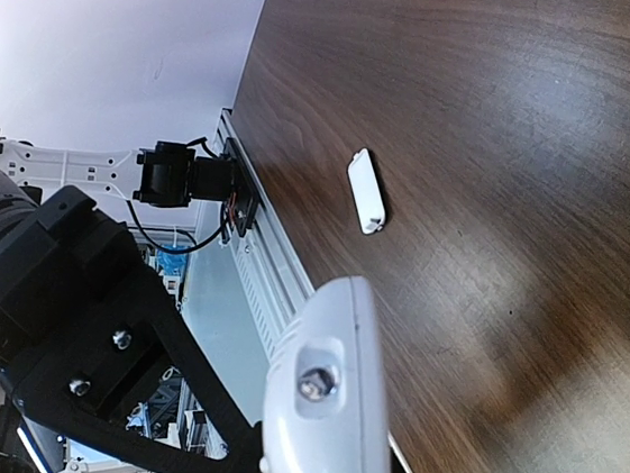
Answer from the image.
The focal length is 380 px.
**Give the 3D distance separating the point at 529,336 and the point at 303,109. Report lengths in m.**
0.307 m

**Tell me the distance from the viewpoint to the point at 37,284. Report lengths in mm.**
88 mm

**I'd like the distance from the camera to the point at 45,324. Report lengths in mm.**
93 mm

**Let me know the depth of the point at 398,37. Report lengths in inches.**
9.6 in

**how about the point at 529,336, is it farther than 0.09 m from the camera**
Yep

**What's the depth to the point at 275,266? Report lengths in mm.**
412 mm

